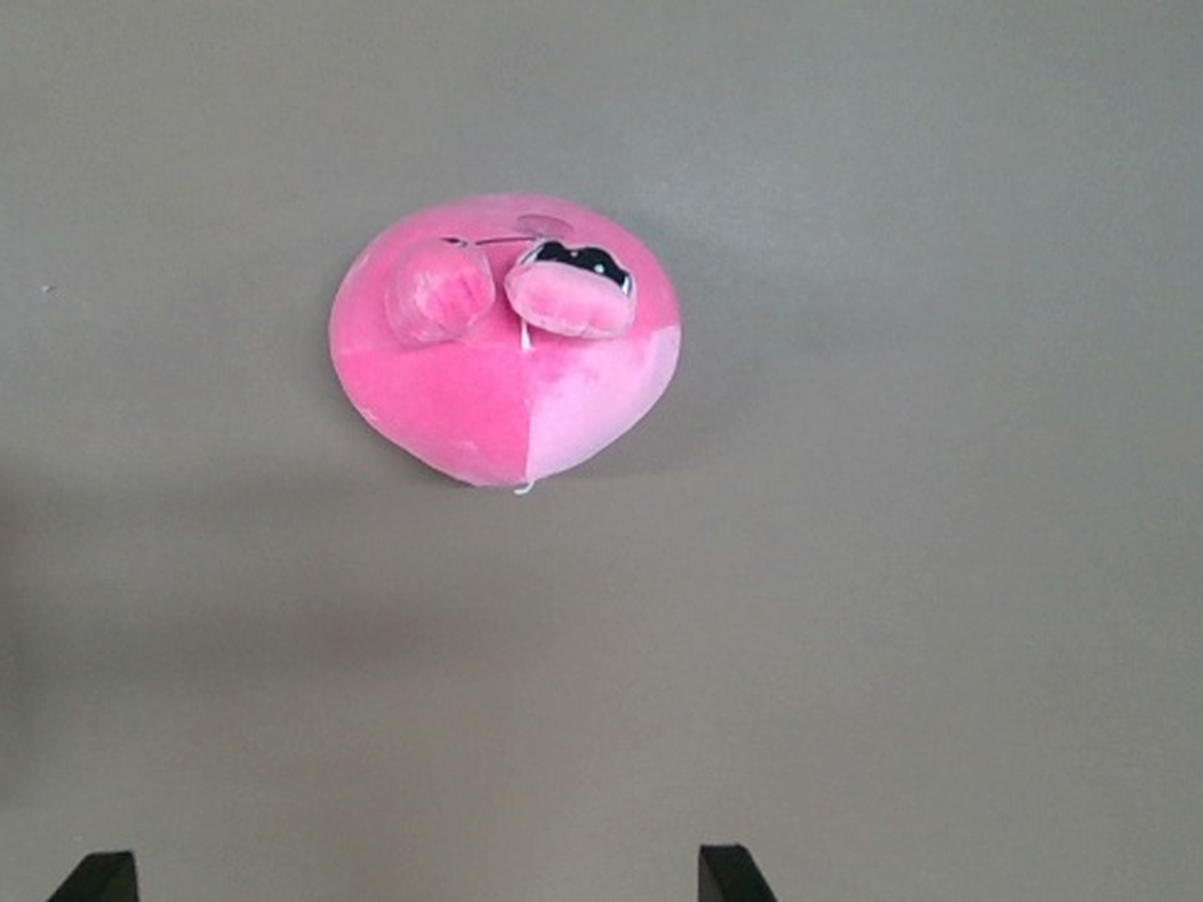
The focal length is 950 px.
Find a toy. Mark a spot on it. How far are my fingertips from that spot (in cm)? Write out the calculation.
Where the fingertips would meet: at (421, 866), depth ≈ 16.4 cm
Toy: at (503, 322), depth ≈ 42.9 cm
Forward = object depth − fingertip depth = 42.9 − 16.4 = 26.5 cm
Right of the fingertips ≈ 2.0 cm
Down from the fingertips ≈ -15.0 cm
Straight-line distance = √(forward² + right² + down²) = √(26.5² + 2.0² + (-15.0)²) = 30.5 cm
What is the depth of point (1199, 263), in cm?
56.0
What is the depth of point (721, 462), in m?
0.593
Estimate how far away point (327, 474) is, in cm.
60.3
